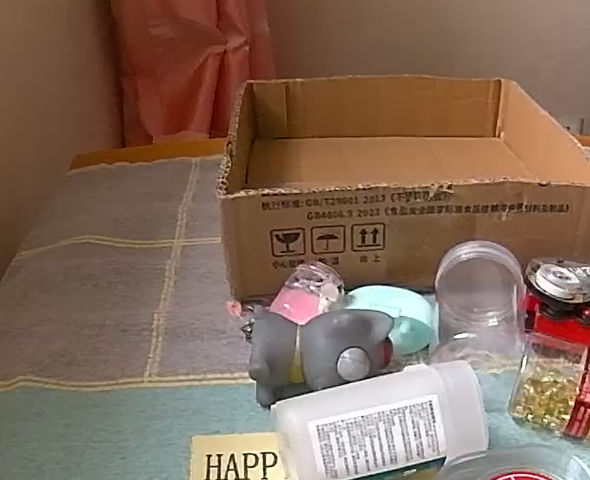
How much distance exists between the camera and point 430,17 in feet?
3.973

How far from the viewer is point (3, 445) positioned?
31.0 cm

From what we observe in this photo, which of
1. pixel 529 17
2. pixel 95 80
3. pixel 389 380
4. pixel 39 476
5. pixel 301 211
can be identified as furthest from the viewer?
pixel 529 17

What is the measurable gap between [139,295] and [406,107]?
1.039 feet

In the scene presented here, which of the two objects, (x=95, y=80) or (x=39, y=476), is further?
(x=95, y=80)

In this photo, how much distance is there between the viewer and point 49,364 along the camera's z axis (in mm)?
364

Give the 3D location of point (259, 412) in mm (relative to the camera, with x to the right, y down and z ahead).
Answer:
(-19, 90, 329)

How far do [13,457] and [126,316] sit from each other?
0.410 feet

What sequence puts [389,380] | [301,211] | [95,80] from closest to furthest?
1. [389,380]
2. [301,211]
3. [95,80]

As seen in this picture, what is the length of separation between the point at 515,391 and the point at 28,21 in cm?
62.7

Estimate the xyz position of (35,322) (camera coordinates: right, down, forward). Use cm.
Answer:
(-17.0, 4.9, 39.7)

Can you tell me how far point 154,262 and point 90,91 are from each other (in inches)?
20.11

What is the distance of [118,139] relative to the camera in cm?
100.8

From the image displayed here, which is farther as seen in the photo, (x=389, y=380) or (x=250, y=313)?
(x=250, y=313)

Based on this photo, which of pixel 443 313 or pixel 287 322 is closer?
pixel 287 322

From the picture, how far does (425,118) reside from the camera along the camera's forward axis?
0.603m

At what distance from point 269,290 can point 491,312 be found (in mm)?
138

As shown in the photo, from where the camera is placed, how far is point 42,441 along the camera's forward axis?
1.029 ft

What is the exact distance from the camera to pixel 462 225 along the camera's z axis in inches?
15.16

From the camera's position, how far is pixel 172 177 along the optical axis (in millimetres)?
571

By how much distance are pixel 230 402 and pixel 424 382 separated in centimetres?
12.3

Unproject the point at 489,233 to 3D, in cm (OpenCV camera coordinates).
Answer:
(12.0, -0.7, 38.8)

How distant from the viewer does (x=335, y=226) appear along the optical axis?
382mm
